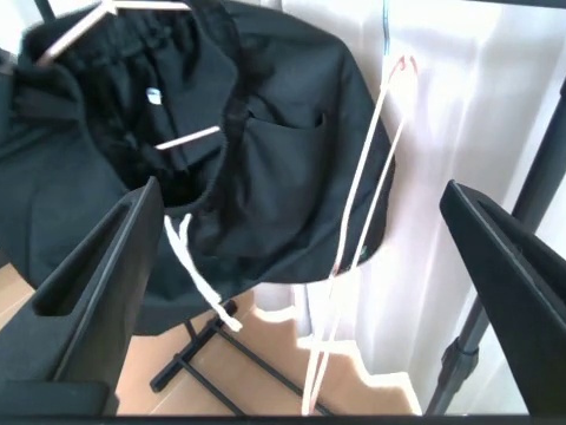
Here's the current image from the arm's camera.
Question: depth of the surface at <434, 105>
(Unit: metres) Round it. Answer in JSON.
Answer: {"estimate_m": 0.62}

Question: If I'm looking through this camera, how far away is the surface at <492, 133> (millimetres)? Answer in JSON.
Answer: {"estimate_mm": 585}

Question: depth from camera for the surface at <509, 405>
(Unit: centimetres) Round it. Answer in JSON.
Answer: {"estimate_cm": 95}

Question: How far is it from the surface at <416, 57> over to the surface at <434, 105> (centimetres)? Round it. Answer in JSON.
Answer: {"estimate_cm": 9}

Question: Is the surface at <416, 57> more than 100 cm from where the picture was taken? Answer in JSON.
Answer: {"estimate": false}

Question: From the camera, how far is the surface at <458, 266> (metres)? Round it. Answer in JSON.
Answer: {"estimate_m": 0.80}

